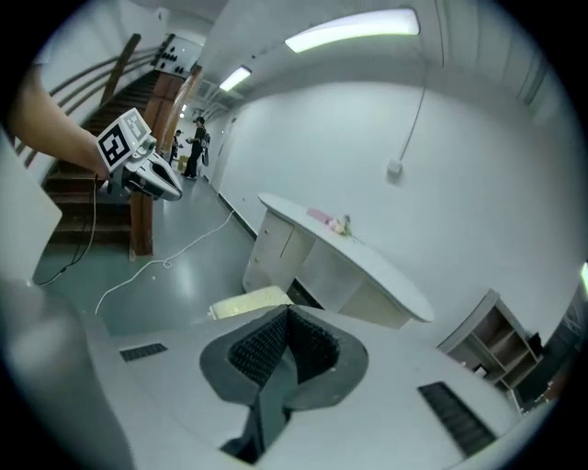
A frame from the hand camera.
Input: How far do you reckon the surface at (246, 121) is from the spot @ (243, 302), in cm? No need to be exact. Write numbers in words.
Output: Two hundred eighty-eight centimetres
Input: how far away is the spot @ (243, 302) from the camera in this shot
Use cm. No need to be exact. Write numbers in words.
Output: Fifty-three centimetres
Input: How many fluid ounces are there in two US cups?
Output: 16 fluid ounces
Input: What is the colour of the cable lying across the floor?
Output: White
Input: The surface at (331, 274) vs the surface at (381, 207), which is nearer the lens?
Output: The surface at (381, 207)
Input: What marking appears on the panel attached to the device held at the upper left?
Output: The panel bears a black-and-white square pattern resembling a fiducial marker.
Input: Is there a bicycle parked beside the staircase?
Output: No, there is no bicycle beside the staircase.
